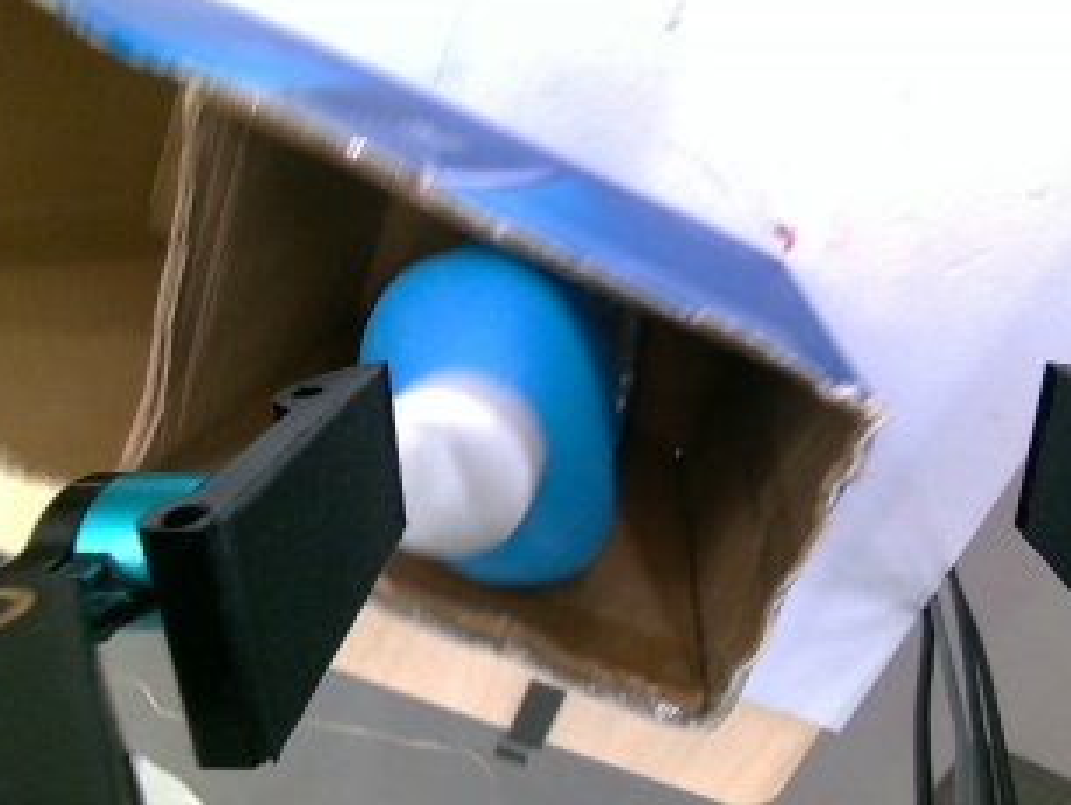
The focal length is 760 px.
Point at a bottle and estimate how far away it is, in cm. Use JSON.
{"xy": [488, 337], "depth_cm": 15.5}
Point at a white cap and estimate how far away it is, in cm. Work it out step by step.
Pixel: (470, 442)
Edge pixels: (466, 375), (475, 553)
Apparent size = sqrt((475 - 466)^2 + (553 - 375)^2) = 178 px
Physical size ≈ 3.3 cm
Distance from the camera = focal length * physical size / apparent size = 760 * 3.3 / 178 = 14.1 cm
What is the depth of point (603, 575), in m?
0.230
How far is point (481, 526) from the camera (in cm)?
13.9
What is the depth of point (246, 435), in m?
0.216
